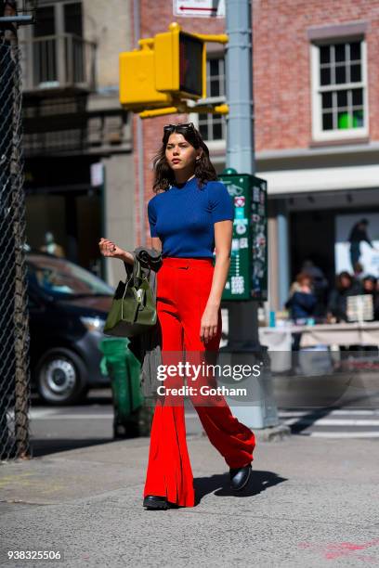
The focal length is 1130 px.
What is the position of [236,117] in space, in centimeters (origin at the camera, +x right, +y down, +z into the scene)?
(39, -139, 941)

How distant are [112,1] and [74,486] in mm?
18805

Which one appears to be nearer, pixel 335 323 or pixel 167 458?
pixel 167 458

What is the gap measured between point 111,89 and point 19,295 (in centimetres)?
1690

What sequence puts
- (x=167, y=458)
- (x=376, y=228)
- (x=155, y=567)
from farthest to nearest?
1. (x=376, y=228)
2. (x=167, y=458)
3. (x=155, y=567)

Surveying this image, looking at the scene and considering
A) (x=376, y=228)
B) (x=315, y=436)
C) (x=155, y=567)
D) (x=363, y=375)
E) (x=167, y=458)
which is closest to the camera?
(x=155, y=567)

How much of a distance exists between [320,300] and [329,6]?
5.80 m

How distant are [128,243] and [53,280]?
796 centimetres

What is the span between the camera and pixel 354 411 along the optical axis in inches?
485

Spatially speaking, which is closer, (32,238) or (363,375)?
(363,375)

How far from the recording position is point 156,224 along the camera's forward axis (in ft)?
19.6

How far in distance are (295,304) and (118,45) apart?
8.17 m

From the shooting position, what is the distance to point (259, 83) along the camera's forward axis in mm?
22875

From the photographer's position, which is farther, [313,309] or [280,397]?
[313,309]

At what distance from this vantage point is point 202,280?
19.1 feet

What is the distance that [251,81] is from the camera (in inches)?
375

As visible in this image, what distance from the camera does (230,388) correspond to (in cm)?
668

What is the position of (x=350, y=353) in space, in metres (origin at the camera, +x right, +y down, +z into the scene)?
(1.10, 0.47, 7.70)

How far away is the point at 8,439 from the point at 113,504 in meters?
1.90

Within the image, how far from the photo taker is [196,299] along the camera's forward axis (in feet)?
19.0

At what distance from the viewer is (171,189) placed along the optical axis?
6016mm

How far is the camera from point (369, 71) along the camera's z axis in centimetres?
2192

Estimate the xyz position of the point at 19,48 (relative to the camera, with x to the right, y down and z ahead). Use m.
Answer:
(-1.19, -1.65, 7.87)
